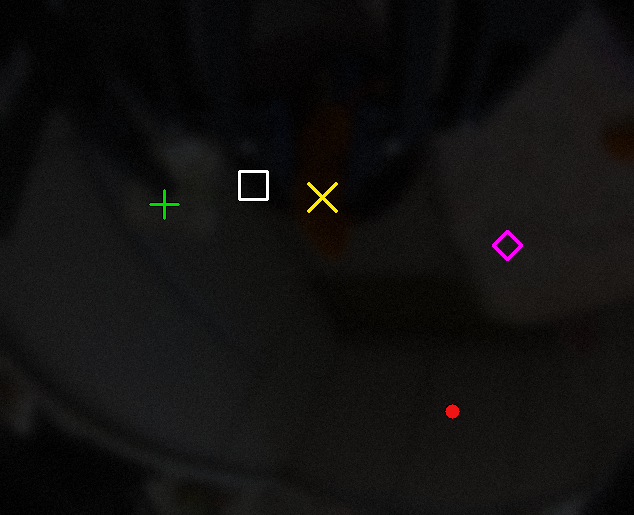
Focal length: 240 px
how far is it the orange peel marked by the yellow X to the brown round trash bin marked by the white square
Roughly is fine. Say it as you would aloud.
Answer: two hundred fifty-six millimetres
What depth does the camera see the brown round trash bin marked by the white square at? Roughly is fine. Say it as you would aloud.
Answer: three hundred thirty-one millimetres
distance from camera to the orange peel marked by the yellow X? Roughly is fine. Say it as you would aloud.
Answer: one hundred six millimetres
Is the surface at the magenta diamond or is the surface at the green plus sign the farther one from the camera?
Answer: the surface at the magenta diamond
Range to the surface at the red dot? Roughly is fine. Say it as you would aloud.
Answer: six hundred twenty-five millimetres
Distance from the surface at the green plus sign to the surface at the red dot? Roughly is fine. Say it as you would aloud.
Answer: nine hundred forty-nine millimetres
